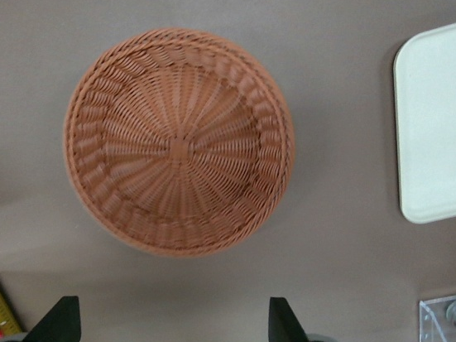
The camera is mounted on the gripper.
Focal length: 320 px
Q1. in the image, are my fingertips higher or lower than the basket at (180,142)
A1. lower

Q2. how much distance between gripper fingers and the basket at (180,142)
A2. 0.316 m

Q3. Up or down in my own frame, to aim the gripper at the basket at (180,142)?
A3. up

